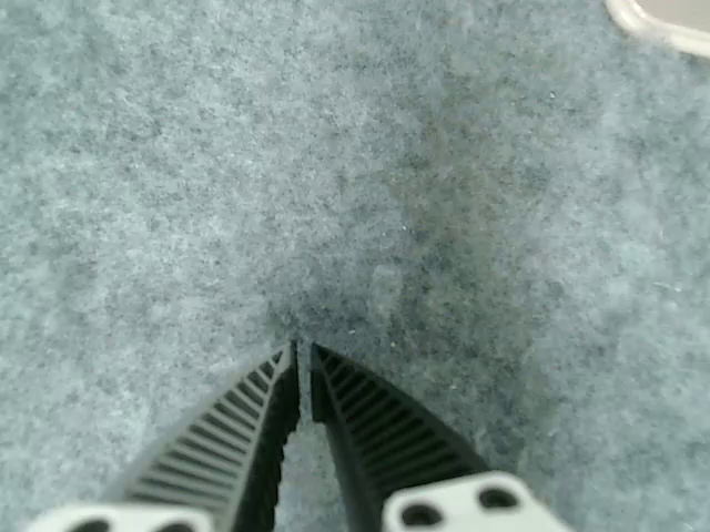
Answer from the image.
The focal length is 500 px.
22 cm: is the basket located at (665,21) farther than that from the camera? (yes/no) no
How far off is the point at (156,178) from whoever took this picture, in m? ~0.159 m
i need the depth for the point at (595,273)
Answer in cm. ~15.8 cm
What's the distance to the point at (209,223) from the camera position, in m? ~0.158 m
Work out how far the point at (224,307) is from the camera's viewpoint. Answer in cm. ~15.6 cm
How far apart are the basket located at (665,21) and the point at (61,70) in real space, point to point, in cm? ~19.2 cm
